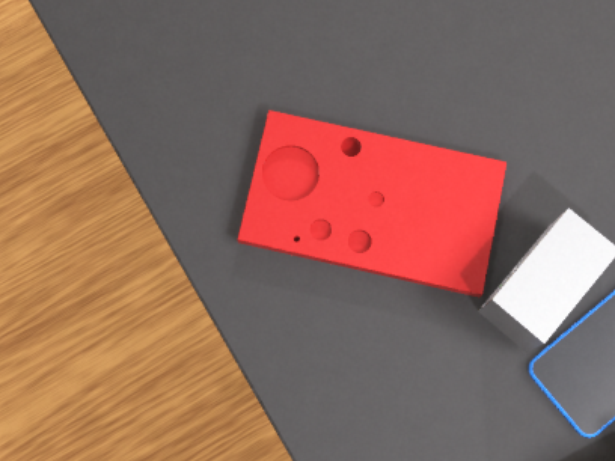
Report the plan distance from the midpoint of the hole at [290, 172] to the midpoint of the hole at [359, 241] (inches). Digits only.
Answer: 3
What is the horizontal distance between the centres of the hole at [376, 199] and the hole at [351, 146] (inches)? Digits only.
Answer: 2
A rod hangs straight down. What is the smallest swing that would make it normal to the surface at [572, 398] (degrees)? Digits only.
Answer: 0
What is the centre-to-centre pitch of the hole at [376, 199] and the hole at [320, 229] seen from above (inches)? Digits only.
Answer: 2
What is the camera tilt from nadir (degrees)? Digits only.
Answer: 12
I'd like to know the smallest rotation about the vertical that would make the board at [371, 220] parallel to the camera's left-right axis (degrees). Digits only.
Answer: 13
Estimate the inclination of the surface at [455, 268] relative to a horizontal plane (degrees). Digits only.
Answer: 0
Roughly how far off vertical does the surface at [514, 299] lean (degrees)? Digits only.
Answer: 90
